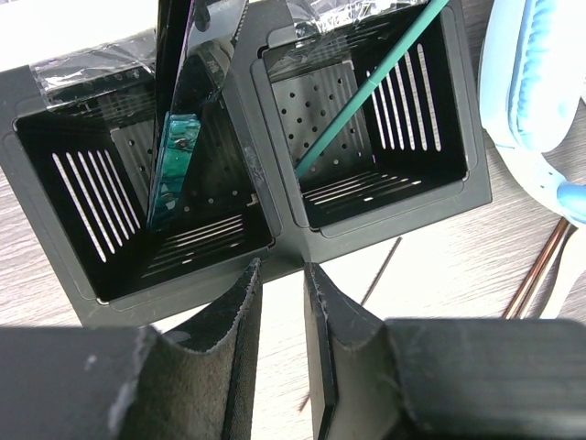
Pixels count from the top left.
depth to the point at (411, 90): 18 centimetres
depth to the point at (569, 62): 21 centimetres
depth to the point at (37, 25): 23 centimetres
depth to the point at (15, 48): 23 centimetres
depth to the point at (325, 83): 24 centimetres
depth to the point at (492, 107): 24 centimetres
